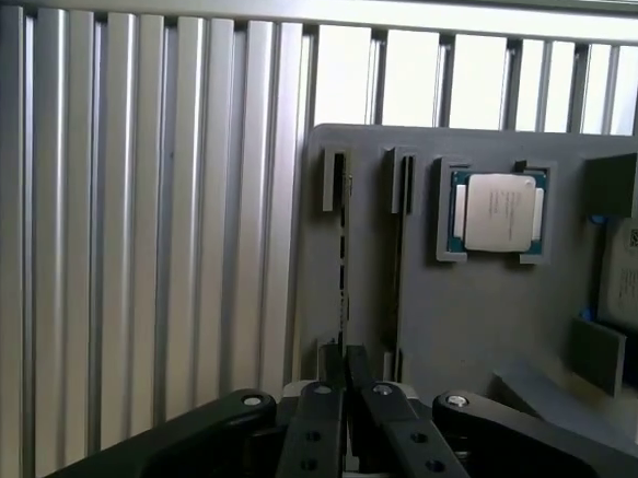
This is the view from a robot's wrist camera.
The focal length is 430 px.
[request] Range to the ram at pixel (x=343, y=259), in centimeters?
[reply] Roughly 25.1 cm.
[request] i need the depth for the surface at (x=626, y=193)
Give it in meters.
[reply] Approximately 0.220 m.
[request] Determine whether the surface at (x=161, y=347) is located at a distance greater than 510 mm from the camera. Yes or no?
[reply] No
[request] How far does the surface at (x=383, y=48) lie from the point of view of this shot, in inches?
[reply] Roughly 10.0 in.
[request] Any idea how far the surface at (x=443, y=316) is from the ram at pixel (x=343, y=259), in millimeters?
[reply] It's about 68 mm.
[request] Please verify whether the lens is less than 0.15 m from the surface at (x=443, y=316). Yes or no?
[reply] No
